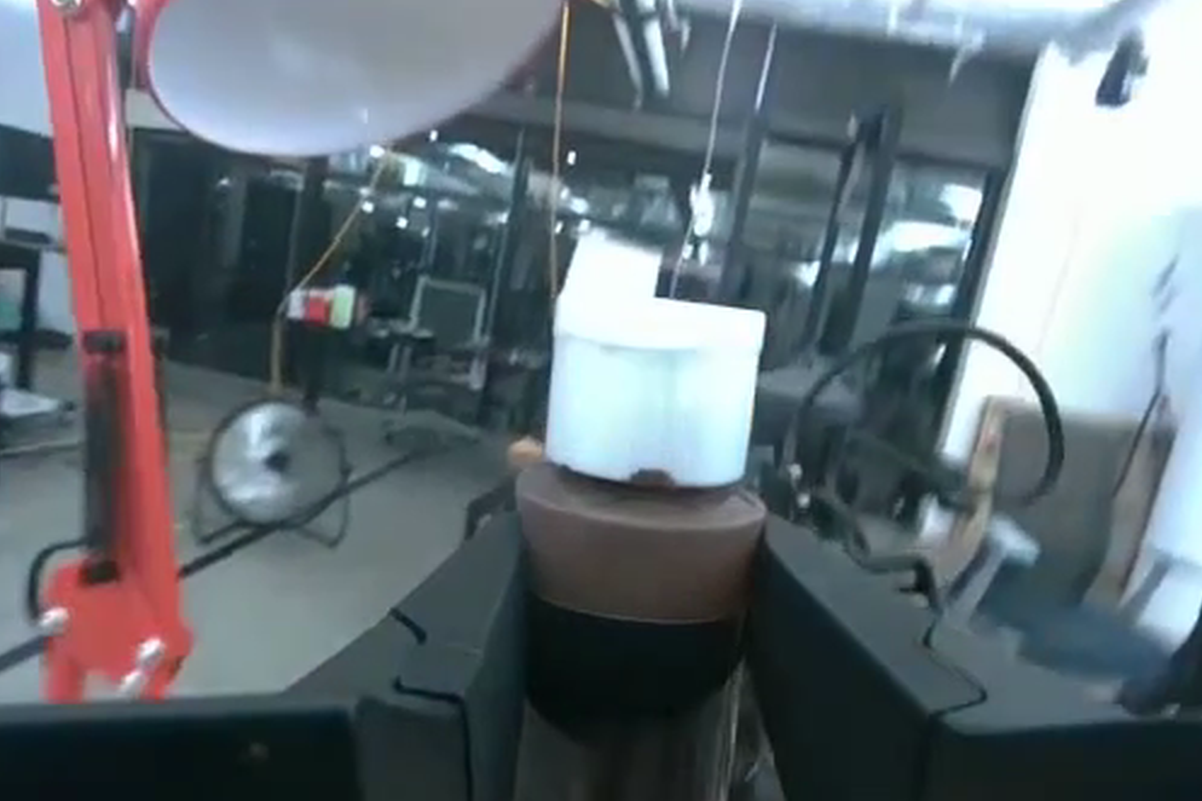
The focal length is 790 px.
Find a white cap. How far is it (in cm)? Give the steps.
Pixel: (651, 393)
Edges: (554, 348), (757, 376)
Size in pixels = sqrt((757 - 554)^2 + (376 - 348)^2) = 205 px
True size ≈ 2.5 cm
Depth = focal length * true size / size in pixels = 790 * 2.5 / 205 = 9.6 cm
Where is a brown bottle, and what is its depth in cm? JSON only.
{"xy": [639, 562], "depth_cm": 9.0}
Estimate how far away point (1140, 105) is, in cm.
402.2
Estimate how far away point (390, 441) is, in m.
5.060
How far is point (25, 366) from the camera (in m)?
4.256
